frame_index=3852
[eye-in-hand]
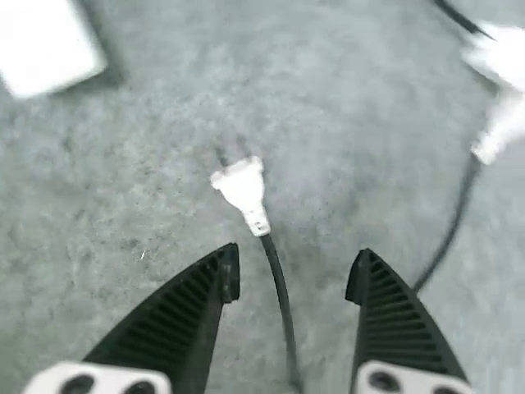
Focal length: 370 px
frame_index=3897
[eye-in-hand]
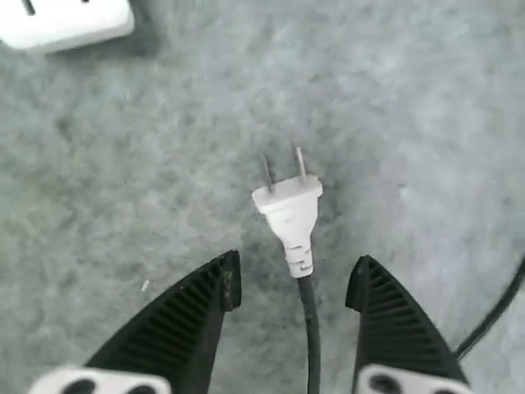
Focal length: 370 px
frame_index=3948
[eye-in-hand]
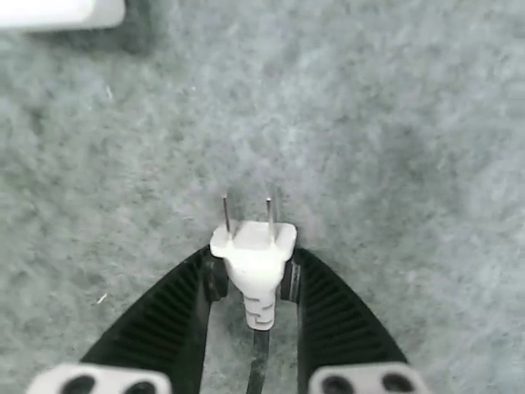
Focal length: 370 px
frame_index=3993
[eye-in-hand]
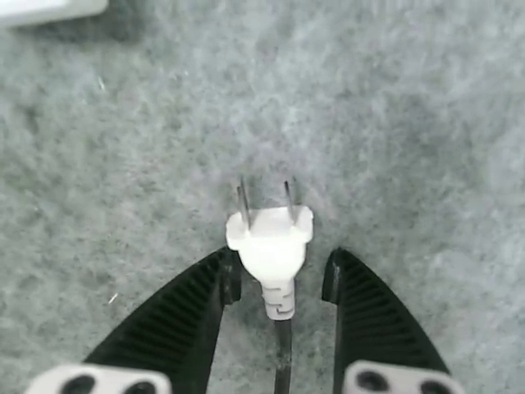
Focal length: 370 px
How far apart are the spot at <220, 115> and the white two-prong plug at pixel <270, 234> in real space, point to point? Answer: 3.5 centimetres
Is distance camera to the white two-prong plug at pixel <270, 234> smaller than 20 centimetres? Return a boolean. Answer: true
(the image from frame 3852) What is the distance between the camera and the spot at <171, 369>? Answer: 7.8 centimetres
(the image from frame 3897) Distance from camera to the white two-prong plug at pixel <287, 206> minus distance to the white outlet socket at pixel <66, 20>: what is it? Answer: 4.8 centimetres
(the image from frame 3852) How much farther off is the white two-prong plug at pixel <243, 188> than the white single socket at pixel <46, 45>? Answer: 5.5 centimetres
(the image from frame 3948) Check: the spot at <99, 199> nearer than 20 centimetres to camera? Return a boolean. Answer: true
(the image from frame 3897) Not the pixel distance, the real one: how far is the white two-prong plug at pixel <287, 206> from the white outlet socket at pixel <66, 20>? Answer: 8.5 centimetres
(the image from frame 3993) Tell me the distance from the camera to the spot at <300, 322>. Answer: 12.8 centimetres
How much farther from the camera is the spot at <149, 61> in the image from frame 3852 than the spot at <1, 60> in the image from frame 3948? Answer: 6.3 centimetres
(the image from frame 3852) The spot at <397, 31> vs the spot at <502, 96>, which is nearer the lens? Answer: the spot at <397, 31>
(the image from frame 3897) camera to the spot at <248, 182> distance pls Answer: 13.5 centimetres
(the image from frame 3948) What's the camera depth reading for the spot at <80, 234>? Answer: 11.3 centimetres
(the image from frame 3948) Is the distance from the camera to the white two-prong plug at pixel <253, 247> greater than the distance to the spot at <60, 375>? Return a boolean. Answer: true
